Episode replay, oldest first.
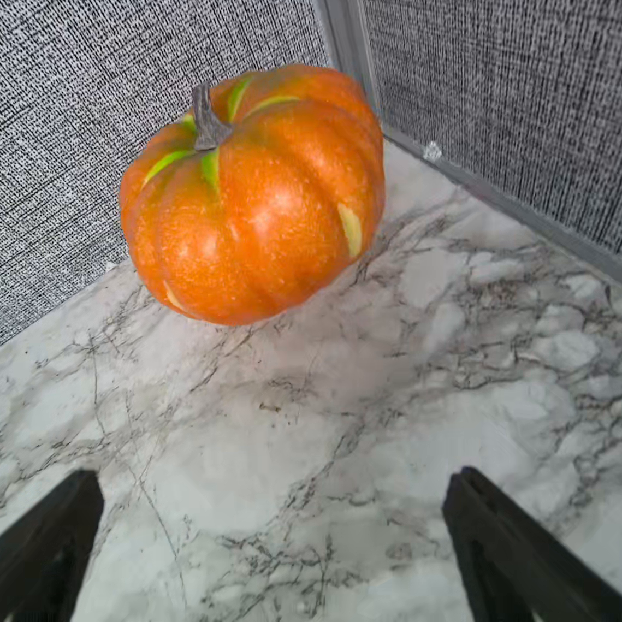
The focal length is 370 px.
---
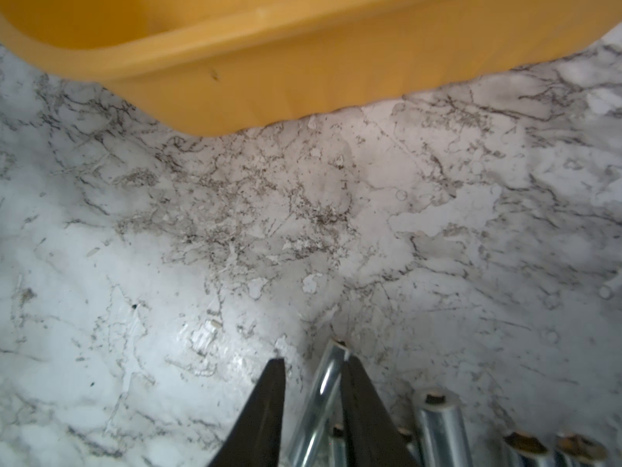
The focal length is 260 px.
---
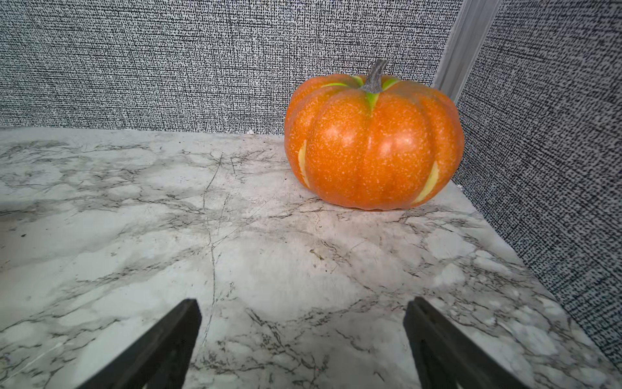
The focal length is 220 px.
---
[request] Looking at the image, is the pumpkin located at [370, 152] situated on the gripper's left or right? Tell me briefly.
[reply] I'm going with right.
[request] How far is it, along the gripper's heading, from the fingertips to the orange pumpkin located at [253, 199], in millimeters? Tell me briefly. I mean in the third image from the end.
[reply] Approx. 153 millimeters.
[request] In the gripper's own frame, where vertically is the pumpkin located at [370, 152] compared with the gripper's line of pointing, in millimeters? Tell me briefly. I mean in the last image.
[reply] About 24 millimeters up.
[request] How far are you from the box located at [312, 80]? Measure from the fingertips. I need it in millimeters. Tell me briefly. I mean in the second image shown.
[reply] Around 99 millimeters, I'd say.
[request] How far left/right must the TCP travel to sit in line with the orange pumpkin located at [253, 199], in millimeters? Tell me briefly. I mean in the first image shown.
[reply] 14 millimeters to the left or so.
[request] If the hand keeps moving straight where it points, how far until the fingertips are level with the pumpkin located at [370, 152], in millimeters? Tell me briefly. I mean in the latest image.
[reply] Around 139 millimeters forward.
